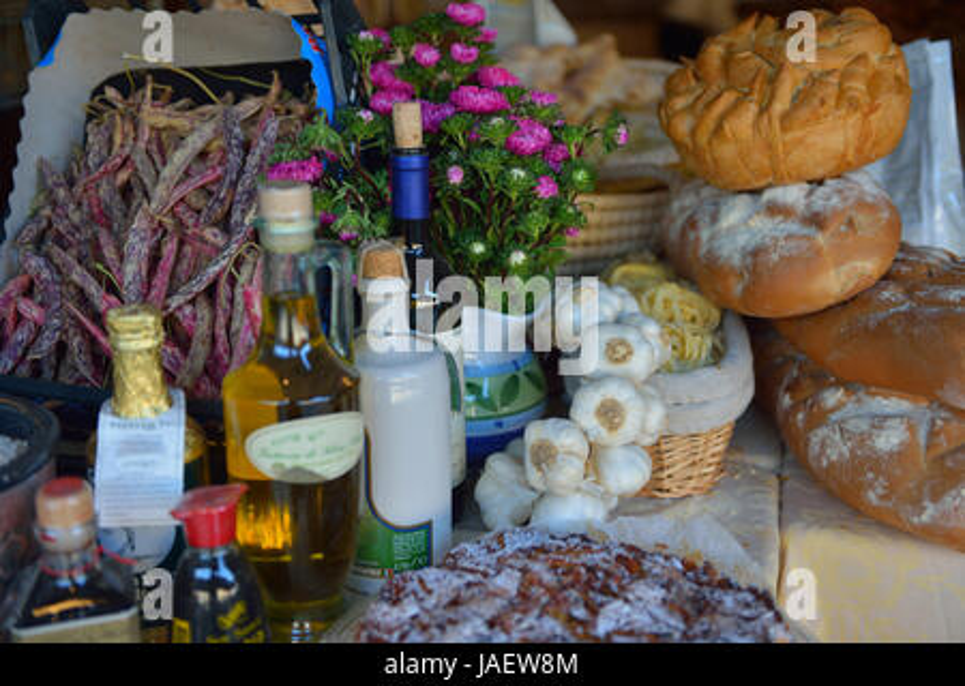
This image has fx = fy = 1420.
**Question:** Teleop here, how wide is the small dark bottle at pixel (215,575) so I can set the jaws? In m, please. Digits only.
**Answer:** 0.049

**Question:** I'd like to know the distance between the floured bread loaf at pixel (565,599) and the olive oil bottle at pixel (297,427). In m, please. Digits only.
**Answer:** 0.205

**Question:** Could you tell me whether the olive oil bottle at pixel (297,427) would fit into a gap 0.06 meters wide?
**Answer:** No

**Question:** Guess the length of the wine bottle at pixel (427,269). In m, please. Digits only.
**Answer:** 0.314

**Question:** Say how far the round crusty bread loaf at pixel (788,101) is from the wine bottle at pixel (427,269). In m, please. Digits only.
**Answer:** 0.352

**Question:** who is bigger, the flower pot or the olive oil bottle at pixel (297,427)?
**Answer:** olive oil bottle

